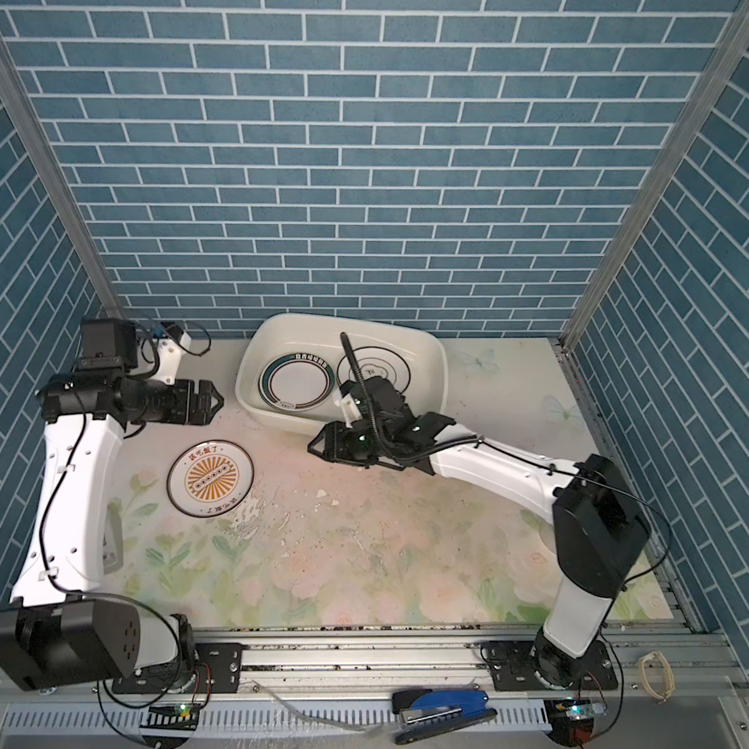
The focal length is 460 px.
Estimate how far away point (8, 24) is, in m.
0.74
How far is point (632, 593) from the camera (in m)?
0.83
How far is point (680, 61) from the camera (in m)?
0.78
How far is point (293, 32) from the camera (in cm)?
74.0
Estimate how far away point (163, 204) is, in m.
0.97
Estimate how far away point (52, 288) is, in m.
0.93
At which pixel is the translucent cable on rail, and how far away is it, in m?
(288, 709), 0.715 m
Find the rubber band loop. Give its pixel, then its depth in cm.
(648, 655), 74.5 cm
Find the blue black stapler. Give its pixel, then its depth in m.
(425, 712), 0.692 m
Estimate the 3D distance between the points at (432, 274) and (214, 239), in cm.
51.7
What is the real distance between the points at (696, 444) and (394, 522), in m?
0.57
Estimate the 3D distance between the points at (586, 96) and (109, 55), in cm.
82.6
